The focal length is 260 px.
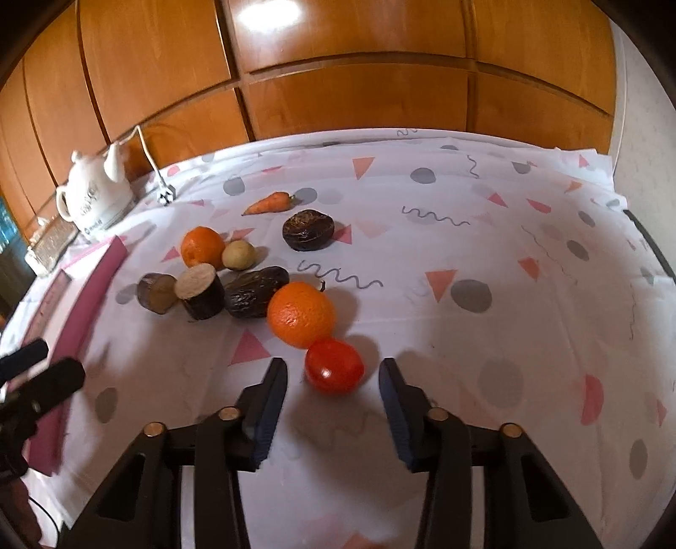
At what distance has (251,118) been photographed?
0.369 metres

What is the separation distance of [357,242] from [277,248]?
6.9 centimetres

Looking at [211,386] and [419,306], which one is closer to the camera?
[211,386]

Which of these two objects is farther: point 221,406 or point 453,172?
point 453,172

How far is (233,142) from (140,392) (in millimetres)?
441

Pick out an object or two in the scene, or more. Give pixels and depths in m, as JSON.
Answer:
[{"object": "patterned cloth", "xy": [485, 237], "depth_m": 0.198}, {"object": "orange", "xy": [300, 315], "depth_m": 0.132}, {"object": "red tomato", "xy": [334, 366], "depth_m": 0.118}, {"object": "carrot", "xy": [271, 203], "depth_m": 0.256}]

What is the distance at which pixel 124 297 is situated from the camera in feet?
0.659

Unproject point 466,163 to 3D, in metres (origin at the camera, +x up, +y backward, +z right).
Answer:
(0.154, -0.247, 0.158)

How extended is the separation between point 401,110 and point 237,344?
41.3 centimetres

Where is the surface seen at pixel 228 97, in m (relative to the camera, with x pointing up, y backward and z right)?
(0.343, -0.329, -0.179)

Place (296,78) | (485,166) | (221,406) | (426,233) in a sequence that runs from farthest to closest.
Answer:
(296,78)
(485,166)
(426,233)
(221,406)

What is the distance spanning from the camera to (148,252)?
9.71 inches

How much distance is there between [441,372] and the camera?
0.129 m

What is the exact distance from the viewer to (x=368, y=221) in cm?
23.0

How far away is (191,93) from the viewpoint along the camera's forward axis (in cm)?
31.3

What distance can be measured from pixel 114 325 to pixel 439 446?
0.858 ft

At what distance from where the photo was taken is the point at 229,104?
0.340m

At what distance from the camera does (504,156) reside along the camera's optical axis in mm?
304
